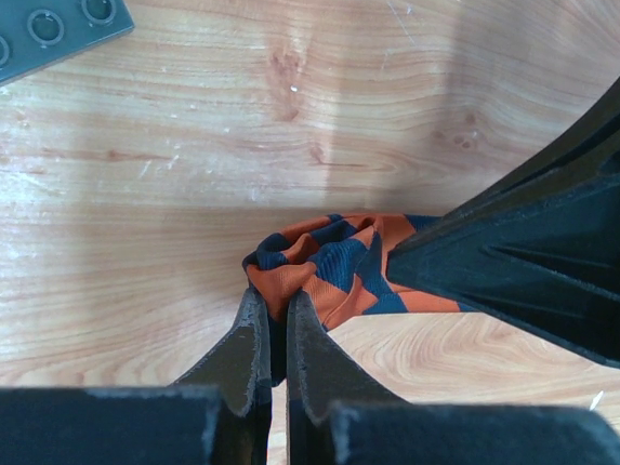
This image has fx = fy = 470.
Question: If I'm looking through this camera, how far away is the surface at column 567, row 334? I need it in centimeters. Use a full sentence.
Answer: The z-distance from the camera to the surface at column 567, row 334 is 15.3 centimeters.

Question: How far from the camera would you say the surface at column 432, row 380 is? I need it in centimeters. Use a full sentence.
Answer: The range from the camera to the surface at column 432, row 380 is 24.2 centimeters.

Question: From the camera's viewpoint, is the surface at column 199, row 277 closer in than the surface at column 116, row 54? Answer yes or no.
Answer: No

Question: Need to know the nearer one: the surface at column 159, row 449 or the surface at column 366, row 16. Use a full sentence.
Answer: In the comparison between the surface at column 159, row 449 and the surface at column 366, row 16, the closer to the camera is the surface at column 159, row 449.

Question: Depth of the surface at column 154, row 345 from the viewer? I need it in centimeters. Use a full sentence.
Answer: The distance from the camera to the surface at column 154, row 345 is 17.4 centimeters.

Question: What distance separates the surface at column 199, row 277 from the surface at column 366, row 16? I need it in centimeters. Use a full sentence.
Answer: From the surface at column 199, row 277 to the surface at column 366, row 16 it is 12.0 centimeters.

